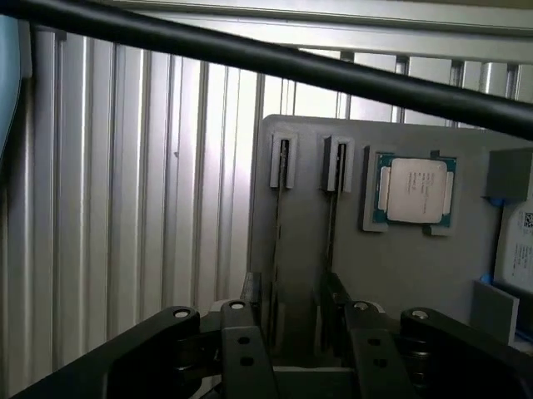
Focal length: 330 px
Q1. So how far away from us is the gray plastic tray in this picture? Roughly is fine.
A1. Looks like 23 centimeters.

